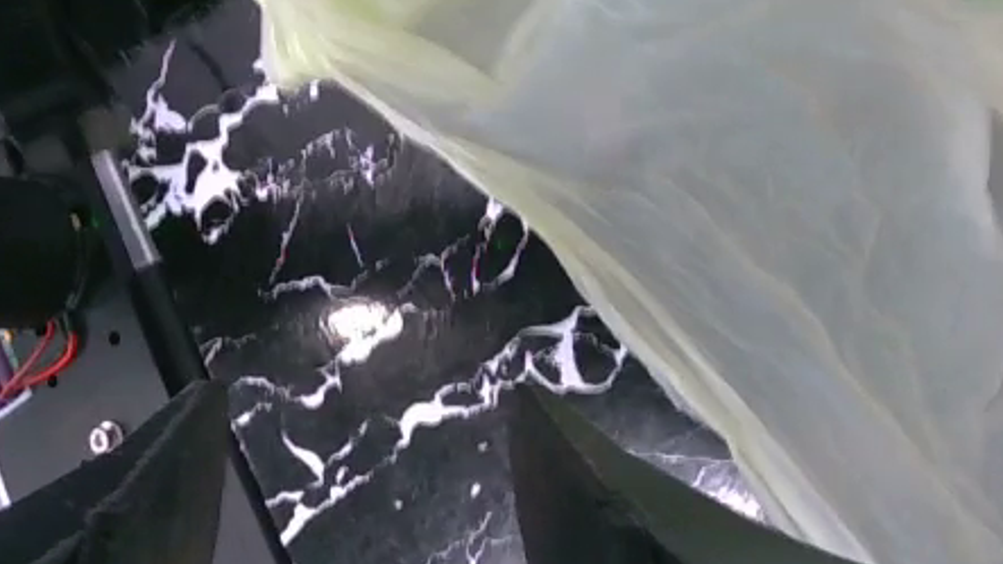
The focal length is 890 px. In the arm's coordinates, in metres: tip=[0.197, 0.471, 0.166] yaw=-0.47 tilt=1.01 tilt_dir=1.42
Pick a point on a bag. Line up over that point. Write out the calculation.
Bag: pixel (816, 180)
Where the gripper would land: (588, 372)
Offset right in the picture ≈ 0.069 m
Offset up in the picture ≈ 0.054 m
Picture right, in the arm's axes = (cos(yaw), sin(yaw)) = (cos(-0.47), sin(-0.47)) = (0.892, -0.453)
Picture up, in the arm's axes = (-sin(yaw), cos(yaw)) = (0.453, 0.892)
Move = offset right × picture right + offset up × picture up = 0.069 × (0.892, -0.453) + 0.054 × (0.453, 0.892) = (0.086, 0.017) m
New position = tip + move = (0.197, 0.471) + (0.086, 0.017) = (0.283, 0.488) m
Length of the move = √(0.086² + 0.017²) = 0.088 m
Lined up before the move (within 0.02 m)? 0.088 ≥ 0.02, so no
